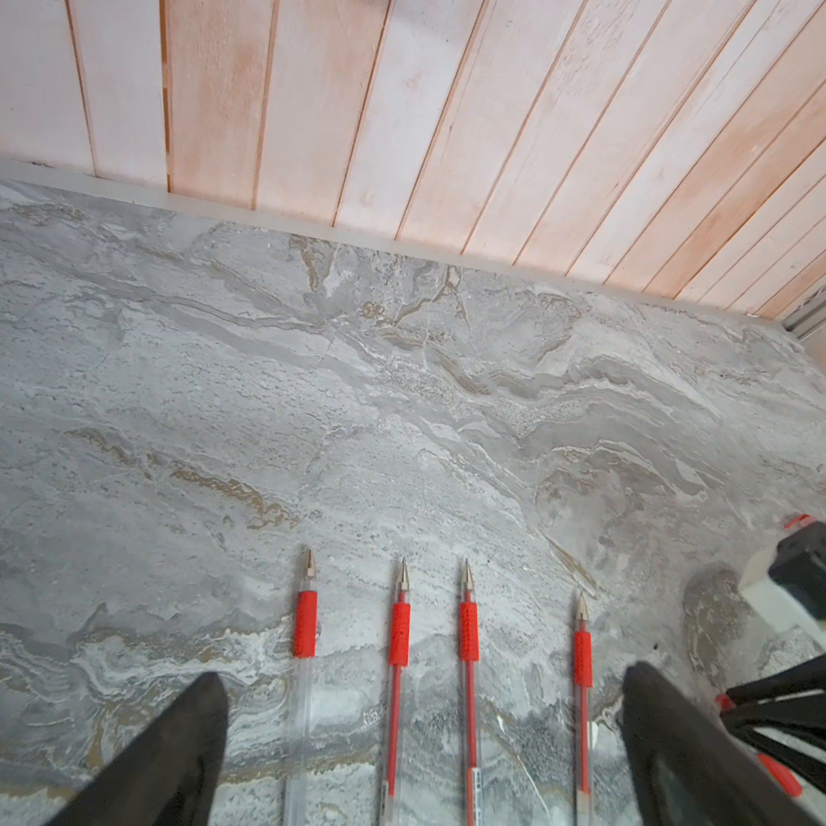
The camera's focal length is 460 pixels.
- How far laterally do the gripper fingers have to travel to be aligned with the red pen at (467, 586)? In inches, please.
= right: 1.0
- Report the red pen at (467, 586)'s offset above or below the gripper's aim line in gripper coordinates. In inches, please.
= down: 4.7
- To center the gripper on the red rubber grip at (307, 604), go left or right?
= left
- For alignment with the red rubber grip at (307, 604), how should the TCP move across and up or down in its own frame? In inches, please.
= left: 2.4, then down: 3.7
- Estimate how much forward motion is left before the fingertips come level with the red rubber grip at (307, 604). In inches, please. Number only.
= 4.3
